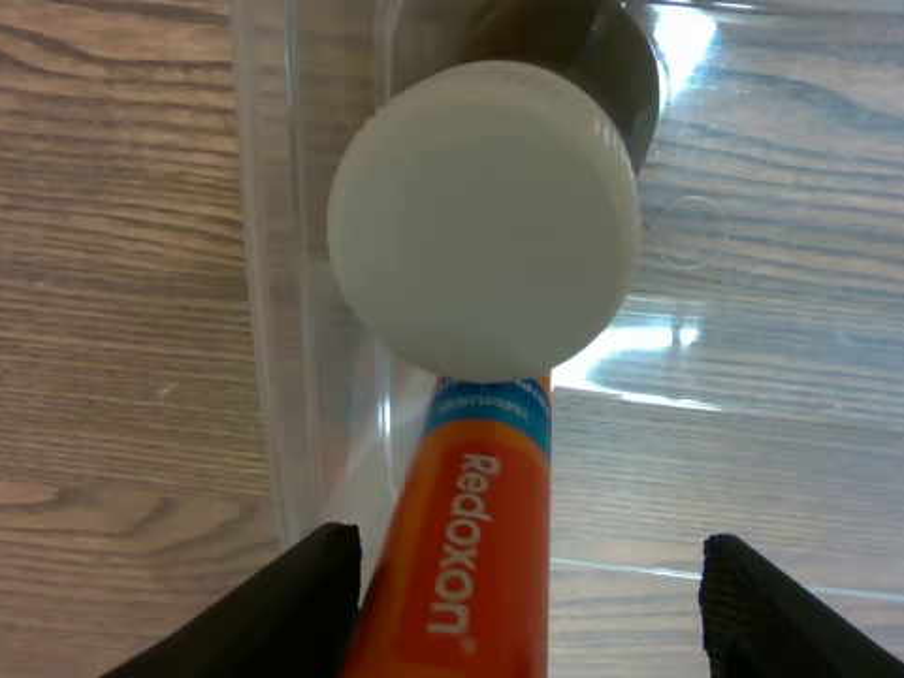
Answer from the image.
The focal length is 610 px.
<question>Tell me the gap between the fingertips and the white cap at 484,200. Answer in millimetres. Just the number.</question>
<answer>62</answer>
